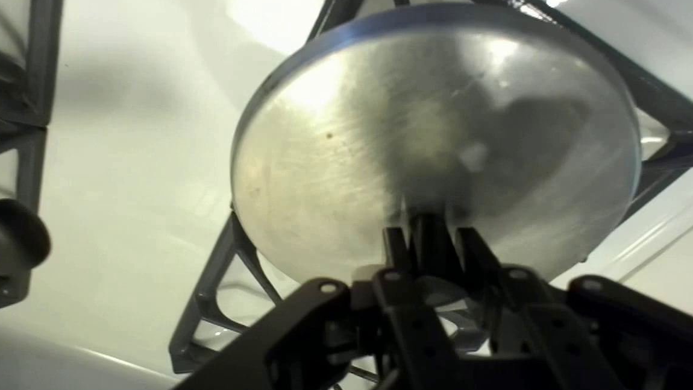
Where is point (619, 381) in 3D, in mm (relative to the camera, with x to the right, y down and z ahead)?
(48, 33, 77)

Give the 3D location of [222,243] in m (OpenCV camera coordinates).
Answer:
(-0.107, 0.042, 0.381)

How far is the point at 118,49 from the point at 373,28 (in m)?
0.23

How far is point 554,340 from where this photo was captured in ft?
0.30

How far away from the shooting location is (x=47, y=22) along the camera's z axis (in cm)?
27.8

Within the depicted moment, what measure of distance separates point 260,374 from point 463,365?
1.58 inches

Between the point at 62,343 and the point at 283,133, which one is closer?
the point at 283,133

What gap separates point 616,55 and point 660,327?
8.34 inches

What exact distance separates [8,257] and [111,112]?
0.452 feet

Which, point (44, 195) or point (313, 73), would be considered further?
point (44, 195)

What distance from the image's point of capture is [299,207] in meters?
0.17

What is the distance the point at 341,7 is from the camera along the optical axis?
0.26 metres

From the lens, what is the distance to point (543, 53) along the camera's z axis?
4.79 inches

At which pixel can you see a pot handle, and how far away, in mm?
(11,231), 205 mm

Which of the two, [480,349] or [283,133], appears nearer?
[283,133]

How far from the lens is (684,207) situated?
1.035ft

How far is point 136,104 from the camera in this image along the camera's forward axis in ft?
1.03

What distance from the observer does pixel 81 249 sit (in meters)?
0.41
